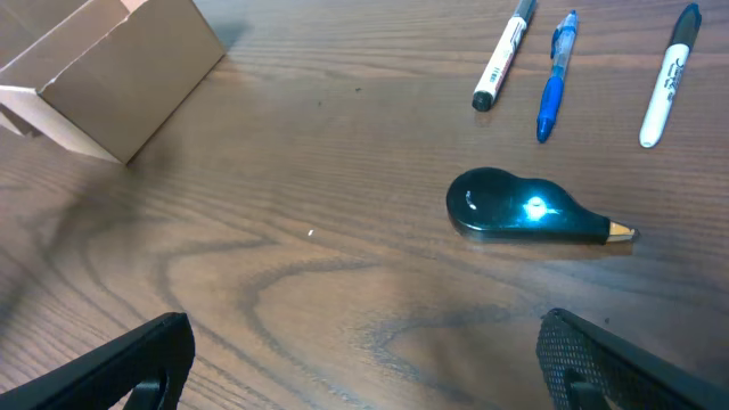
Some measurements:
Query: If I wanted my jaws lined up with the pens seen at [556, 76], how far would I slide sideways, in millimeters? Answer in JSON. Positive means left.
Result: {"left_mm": -139}
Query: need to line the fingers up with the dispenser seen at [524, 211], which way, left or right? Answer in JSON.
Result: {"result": "right"}
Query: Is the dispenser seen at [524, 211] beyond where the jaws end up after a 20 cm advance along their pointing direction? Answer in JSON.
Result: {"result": false}
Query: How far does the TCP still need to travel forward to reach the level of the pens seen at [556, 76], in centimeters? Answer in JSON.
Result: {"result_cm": 20.7}
